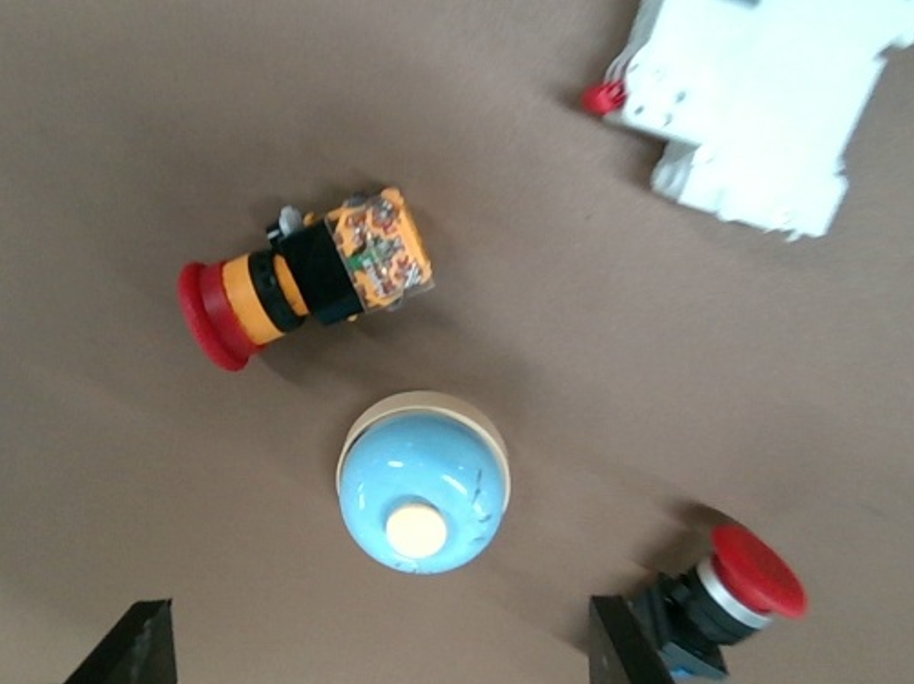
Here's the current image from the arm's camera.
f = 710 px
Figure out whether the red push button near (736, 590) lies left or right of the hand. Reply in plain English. Relative to my fingers, the red push button near (736, 590) is on my right.
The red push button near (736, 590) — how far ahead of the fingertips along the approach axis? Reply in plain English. Only counting the approach direction, the red push button near (736, 590) is forward of the fingertip plane by 70 millimetres.
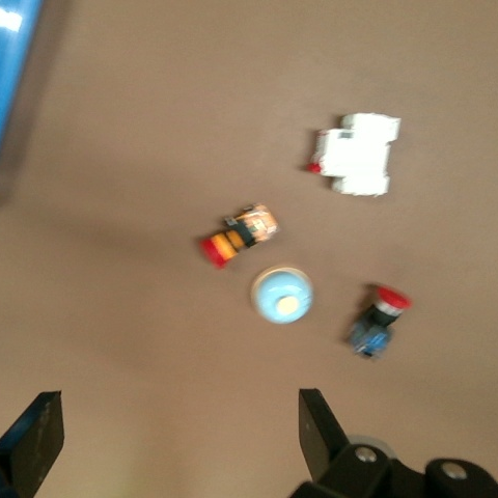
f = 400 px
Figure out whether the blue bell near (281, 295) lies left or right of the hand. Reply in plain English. Relative to my fingers, the blue bell near (281, 295) is on my right.
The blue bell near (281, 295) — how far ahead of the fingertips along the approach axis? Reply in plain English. Only counting the approach direction, the blue bell near (281, 295) is forward of the fingertip plane by 262 millimetres.
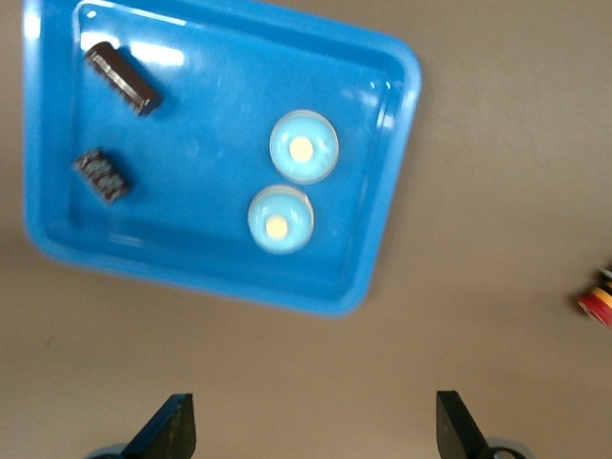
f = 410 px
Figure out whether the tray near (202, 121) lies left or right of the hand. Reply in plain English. Relative to my fingers, the tray near (202, 121) is on my left.
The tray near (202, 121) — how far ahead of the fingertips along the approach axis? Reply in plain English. Only counting the approach direction, the tray near (202, 121) is forward of the fingertip plane by 244 millimetres.
